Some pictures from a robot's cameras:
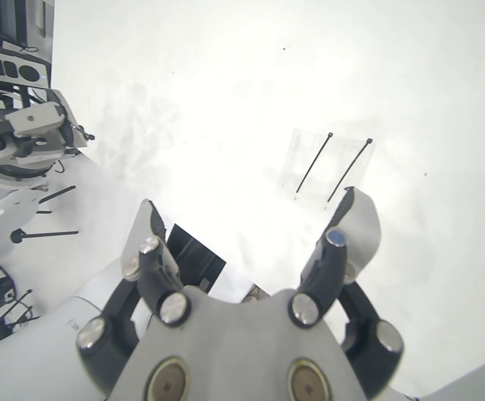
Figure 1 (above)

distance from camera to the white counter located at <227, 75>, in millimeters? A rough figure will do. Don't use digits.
two hundred seventy-two millimetres
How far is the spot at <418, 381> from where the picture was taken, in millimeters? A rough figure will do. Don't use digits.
two hundred fifty millimetres
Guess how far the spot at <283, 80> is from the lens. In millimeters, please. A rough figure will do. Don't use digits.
two hundred forty-five millimetres
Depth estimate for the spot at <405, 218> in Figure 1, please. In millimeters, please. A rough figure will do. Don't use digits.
two hundred twenty-five millimetres
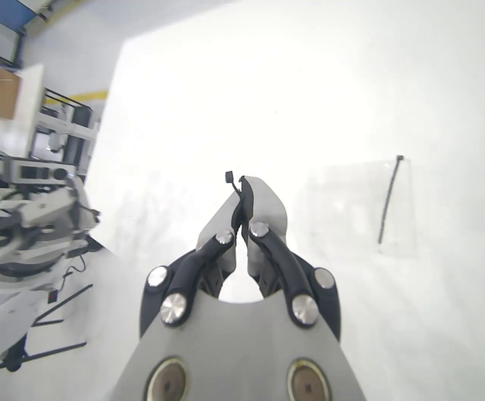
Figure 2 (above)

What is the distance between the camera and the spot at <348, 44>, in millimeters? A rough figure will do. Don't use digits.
two hundred thirty millimetres
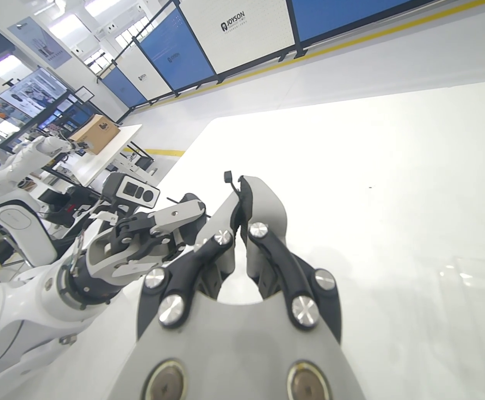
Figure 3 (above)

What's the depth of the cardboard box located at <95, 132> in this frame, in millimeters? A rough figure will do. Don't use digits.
one thousand four hundred twenty-four millimetres
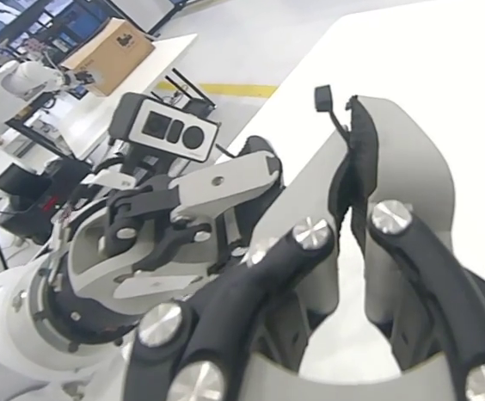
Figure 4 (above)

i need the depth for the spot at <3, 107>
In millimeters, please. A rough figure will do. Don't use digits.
one thousand four hundred twenty-nine millimetres
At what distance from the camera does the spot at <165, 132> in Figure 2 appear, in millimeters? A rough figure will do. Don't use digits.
three hundred eighty-two millimetres
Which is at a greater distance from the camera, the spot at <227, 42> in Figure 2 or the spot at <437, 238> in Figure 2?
the spot at <227, 42> in Figure 2
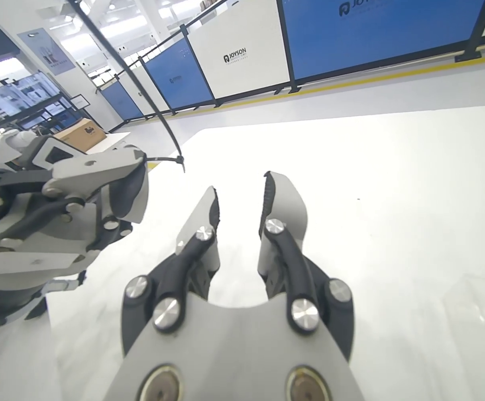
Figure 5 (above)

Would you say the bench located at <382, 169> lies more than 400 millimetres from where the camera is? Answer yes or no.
no
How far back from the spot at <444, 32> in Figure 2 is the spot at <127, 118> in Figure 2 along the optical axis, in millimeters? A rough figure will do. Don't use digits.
two hundred seventy-two millimetres
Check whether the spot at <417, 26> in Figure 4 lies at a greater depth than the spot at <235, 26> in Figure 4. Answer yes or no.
no
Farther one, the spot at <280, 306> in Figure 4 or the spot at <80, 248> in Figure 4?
the spot at <80, 248> in Figure 4
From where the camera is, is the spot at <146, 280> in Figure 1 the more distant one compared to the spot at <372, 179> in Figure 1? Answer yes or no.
no
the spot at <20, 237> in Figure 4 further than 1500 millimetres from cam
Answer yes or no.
yes
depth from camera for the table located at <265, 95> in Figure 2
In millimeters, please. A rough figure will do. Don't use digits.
two hundred eighty-one millimetres
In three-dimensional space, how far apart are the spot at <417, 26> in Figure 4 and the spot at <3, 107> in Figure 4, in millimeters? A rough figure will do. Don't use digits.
one thousand three hundred fifty-two millimetres
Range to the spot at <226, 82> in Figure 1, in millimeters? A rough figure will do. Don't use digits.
two hundred seventy-four millimetres
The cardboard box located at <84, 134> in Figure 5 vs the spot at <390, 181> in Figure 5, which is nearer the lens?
the spot at <390, 181> in Figure 5
